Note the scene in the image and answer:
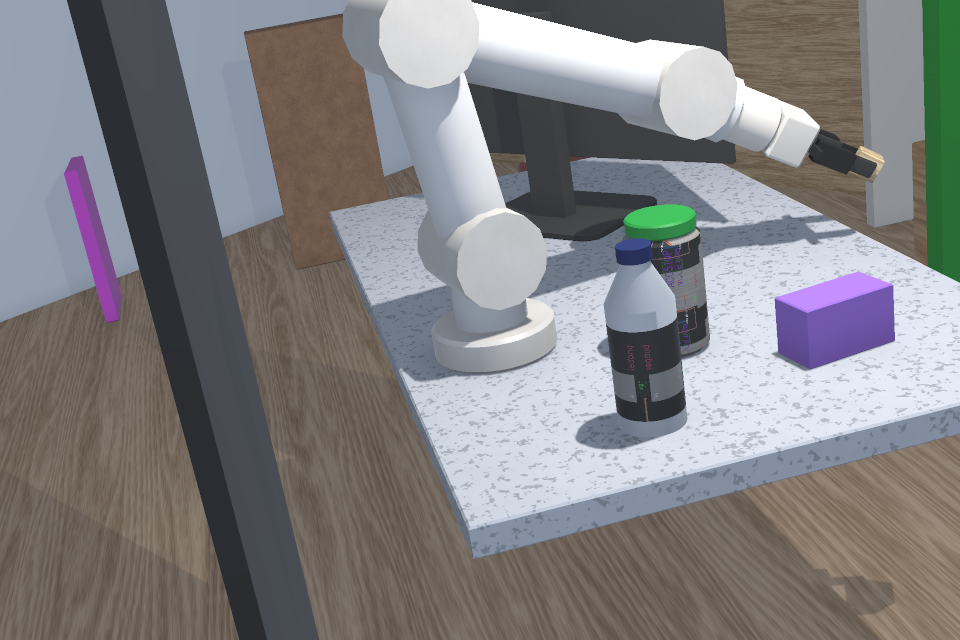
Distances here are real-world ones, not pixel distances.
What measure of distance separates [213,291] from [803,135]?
0.666 metres

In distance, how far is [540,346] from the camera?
1217 millimetres

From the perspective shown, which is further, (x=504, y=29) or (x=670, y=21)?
(x=670, y=21)

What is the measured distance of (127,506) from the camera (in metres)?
2.760

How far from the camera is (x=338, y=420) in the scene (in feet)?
9.902

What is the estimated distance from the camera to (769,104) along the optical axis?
1334 mm

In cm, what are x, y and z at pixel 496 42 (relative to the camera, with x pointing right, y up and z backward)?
(1.6, 26.3, -114.6)

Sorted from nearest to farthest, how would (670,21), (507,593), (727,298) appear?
(727,298) → (670,21) → (507,593)

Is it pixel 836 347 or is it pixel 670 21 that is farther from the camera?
pixel 670 21

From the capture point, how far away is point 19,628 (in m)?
2.351

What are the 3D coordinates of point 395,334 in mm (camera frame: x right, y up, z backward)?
(-94, -16, -1351)

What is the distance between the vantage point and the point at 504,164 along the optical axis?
5.178m

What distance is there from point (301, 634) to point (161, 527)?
1232 mm

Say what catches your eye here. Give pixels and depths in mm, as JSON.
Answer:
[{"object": "bottle", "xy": [644, 345], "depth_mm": 1003}]

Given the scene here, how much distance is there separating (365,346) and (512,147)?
72.62 inches

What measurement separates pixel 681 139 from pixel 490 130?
0.308 m

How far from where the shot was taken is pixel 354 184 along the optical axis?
4.176m

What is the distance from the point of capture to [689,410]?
1069mm
